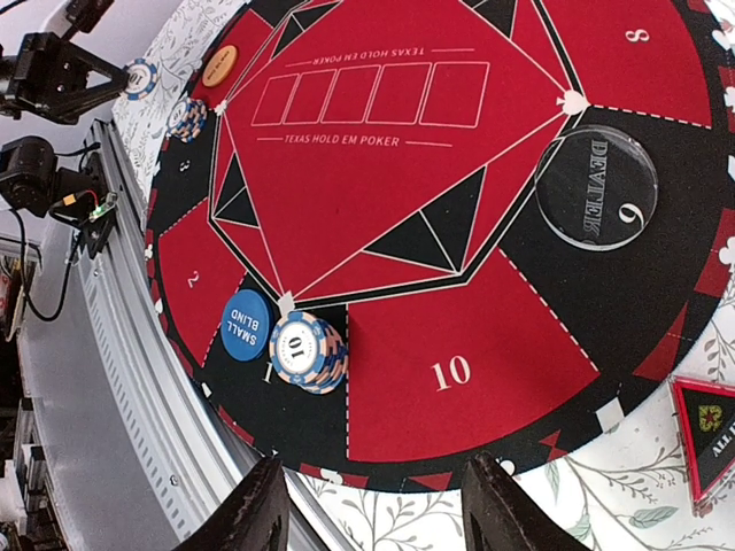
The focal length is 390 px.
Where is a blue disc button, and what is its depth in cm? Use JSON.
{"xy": [246, 316], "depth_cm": 25.0}
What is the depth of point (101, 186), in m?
0.429
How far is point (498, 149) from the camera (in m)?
0.188
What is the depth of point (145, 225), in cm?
35.7
